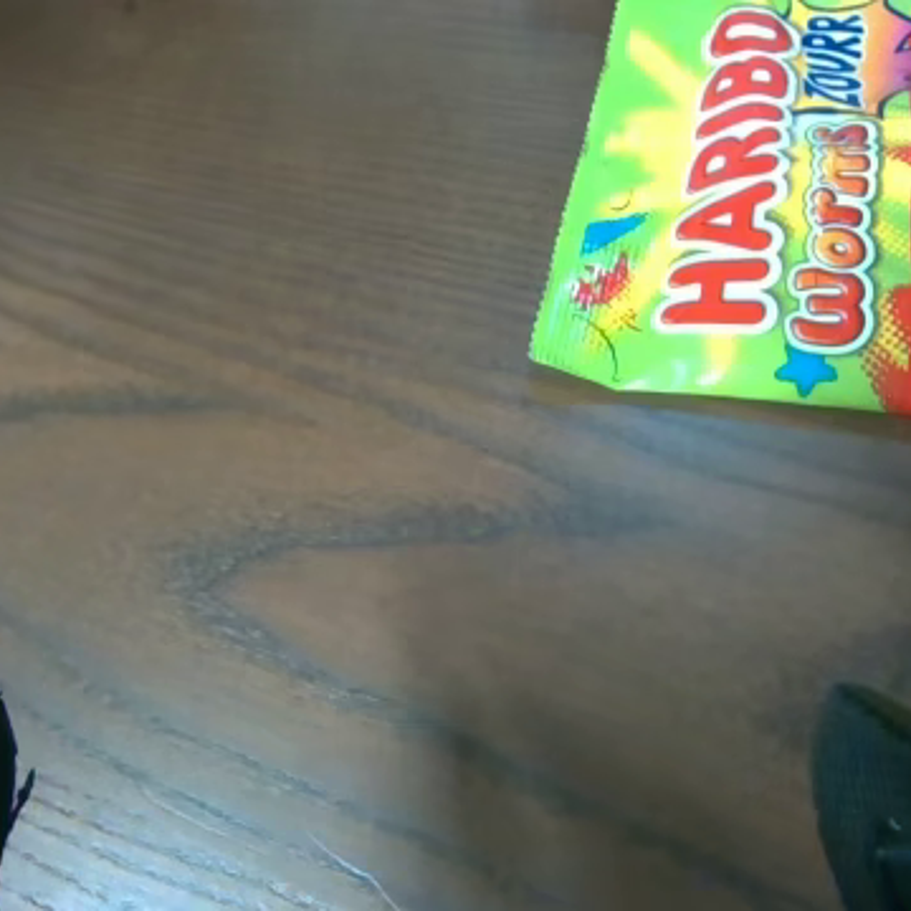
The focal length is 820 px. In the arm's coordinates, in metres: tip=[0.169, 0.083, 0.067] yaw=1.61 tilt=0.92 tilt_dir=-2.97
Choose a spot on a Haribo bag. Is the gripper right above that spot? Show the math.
Haribo bag: pixel (889, 226)
Where the gripper would land: (466, 807)
Gap right in the picture ≈ 0.103 m
Gap up in the picture ≈ 0.118 m
Picture right, in the arm's axes = (cos(yaw), sin(yaw)) = (cos(1.61), sin(1.61)) = (-0.039, 0.999)
Picture up, in the arm's axes = (-sin(yaw), cos(yaw)) = (-0.999, -0.039)
Move = gap right × picture right + gap up × picture up = 0.103 × (-0.039, 0.999) + 0.118 × (-0.999, -0.039) = (-0.122, 0.098) m
New position = tip + move = (0.169, 0.083) + (-0.122, 0.098) = (0.047, 0.181) m
Length of the move = √((-0.122)² + 0.098²) = 0.156 m
Lined up (within 0.02 m)? 0.156 ≥ 0.02, so no
